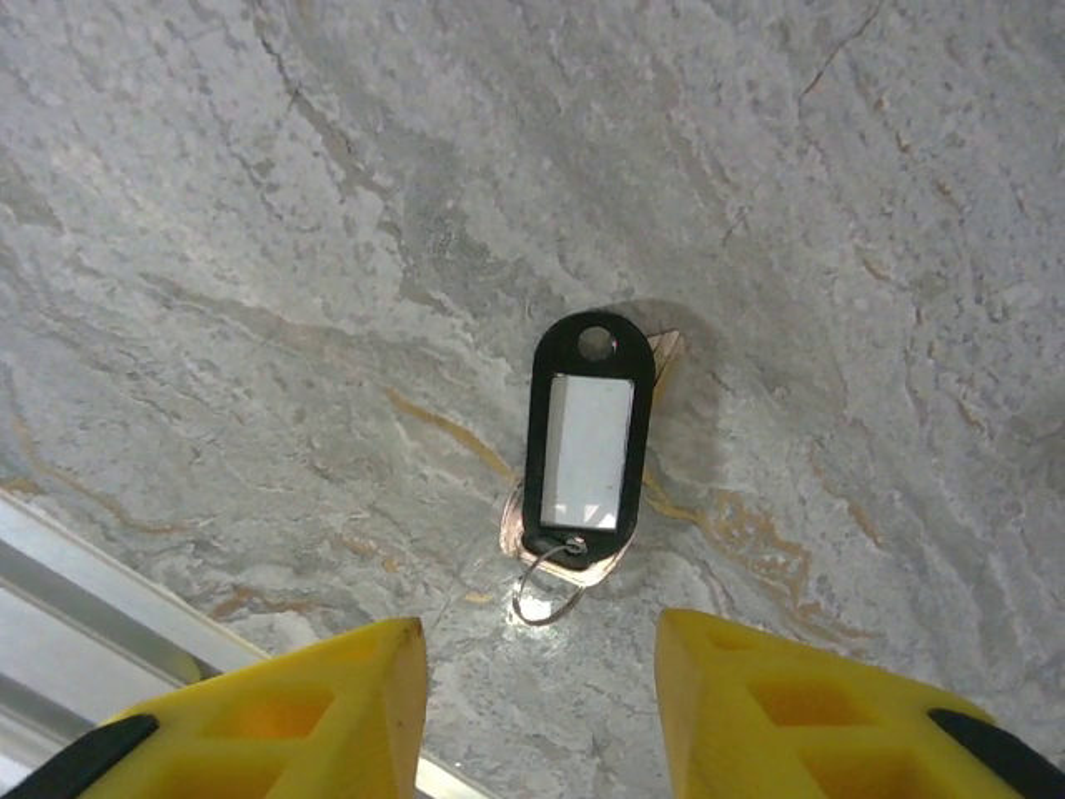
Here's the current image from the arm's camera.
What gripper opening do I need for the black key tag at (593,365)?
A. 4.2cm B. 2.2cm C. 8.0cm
B.
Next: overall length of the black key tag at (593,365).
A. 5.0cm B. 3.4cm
A.
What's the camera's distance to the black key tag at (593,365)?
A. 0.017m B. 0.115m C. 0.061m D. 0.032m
B.
